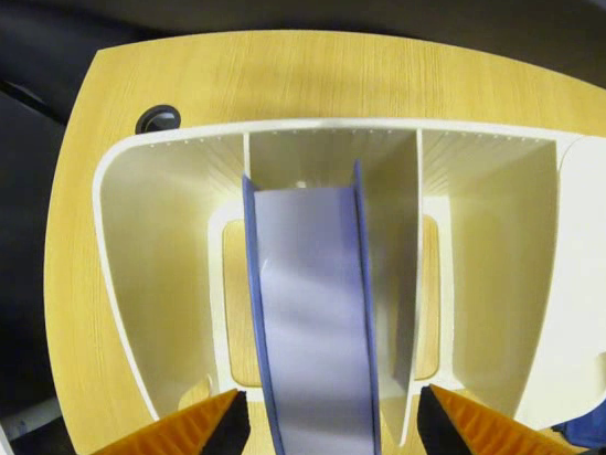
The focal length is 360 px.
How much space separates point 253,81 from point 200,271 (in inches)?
8.32

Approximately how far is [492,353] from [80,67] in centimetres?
64.4

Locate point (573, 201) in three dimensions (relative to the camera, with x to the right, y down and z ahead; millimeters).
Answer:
(135, -18, 138)

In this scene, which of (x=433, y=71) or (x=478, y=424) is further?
(x=433, y=71)

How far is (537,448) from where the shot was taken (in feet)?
0.227

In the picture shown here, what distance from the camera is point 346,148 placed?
0.560 ft

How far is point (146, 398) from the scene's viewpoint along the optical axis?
16.6 cm

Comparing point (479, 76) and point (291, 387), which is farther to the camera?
point (479, 76)

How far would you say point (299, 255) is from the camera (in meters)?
0.096

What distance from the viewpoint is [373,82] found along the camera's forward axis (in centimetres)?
30.8

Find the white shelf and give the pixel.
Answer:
(598, 215)

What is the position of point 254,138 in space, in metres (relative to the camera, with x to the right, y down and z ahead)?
(-0.022, -0.046, 0.154)

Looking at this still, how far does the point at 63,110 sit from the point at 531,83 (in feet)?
2.474

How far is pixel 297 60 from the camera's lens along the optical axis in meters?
0.317

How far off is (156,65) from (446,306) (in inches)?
16.52

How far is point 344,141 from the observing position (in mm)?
161

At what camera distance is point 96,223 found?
0.147m

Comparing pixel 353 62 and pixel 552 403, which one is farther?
pixel 353 62
